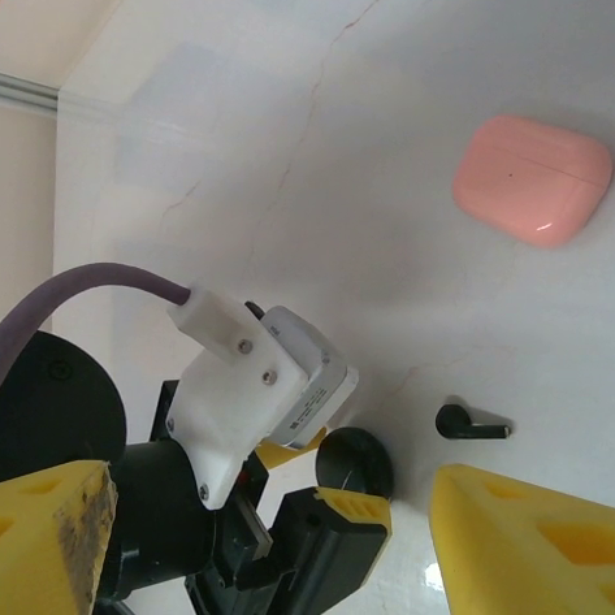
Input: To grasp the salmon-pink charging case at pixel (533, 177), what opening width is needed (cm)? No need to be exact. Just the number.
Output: 6
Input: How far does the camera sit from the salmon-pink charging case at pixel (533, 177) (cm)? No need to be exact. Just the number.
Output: 20
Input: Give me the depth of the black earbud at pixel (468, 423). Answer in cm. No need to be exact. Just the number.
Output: 23
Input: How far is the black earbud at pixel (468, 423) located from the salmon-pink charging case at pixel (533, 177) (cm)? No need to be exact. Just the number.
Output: 11
